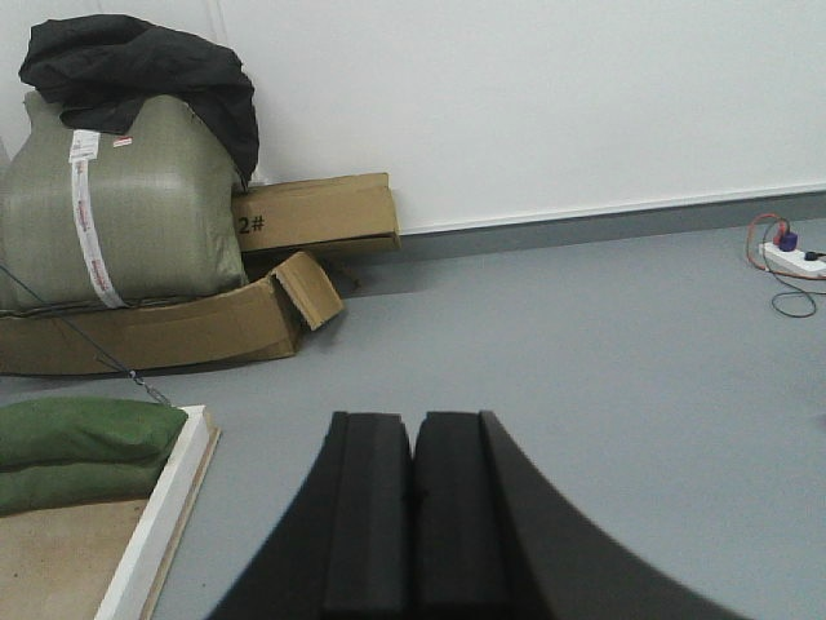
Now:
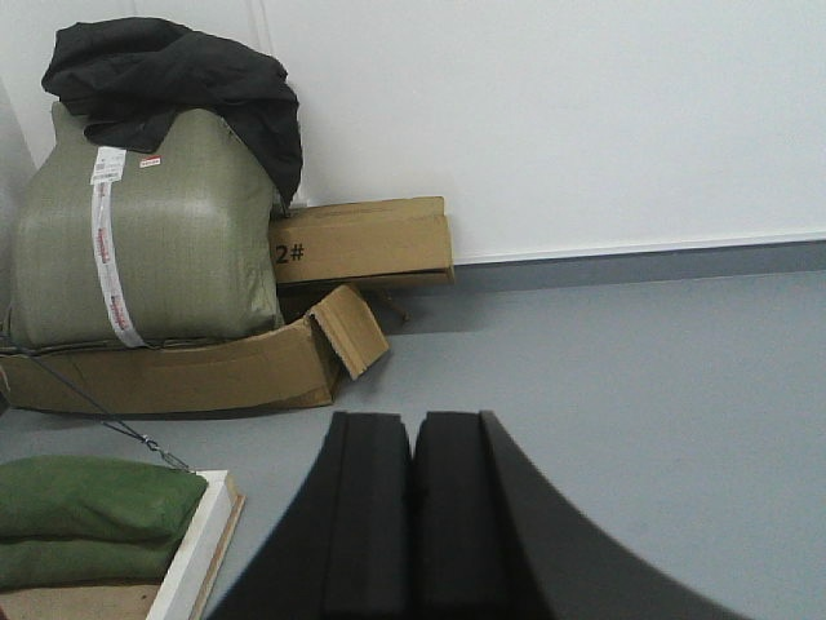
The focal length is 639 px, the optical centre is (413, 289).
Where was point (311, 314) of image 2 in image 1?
[273, 274]
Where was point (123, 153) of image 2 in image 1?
[97, 134]
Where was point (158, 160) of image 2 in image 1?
[129, 140]
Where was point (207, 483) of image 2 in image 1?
[187, 415]
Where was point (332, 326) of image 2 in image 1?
[292, 284]
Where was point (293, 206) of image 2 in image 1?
[252, 184]
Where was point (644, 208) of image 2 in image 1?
[564, 179]
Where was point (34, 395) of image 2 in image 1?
[19, 360]
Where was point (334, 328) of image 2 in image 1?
[294, 287]
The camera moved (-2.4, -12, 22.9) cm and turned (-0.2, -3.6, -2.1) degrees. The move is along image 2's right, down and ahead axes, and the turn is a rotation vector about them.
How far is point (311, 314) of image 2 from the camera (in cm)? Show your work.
Same point in image 1: (273, 274)
Lens distortion: small
With the camera's turn undone = (273, 274) rotated by (0.2, 3.6, 2.1) degrees = (315, 268)
Shift in y = 268 − 314 = -46 px
Pixels from centre = 268 − 289 = -21 px
Depth = (focal length × move down − pixels from centre × move ahead) / shift = (639 × (-12) − (-21) × 22.9) / (-46) = (-7668 − (-480.9)) / (-46) = -7187.1 / (-46) = 156.2 cm
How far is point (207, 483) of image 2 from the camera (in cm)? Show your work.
Same point in image 1: (187, 415)
Lens distortion: small
With the camera's turn undone = (187, 415) rotated by (0.2, 3.6, 2.1) degrees = (227, 403)
Shift in y = 403 − 483 = -80 px
Pixels from centre = 403 − 289 = 114 px
Depth = (focal length × move down − pixels from centre × move ahead) / shift = (639 × (-12) − 114 × 22.9) / (-80) = (-7668 − 2610.6) / (-80) = -10278.6 / (-80) = 128.5 cm
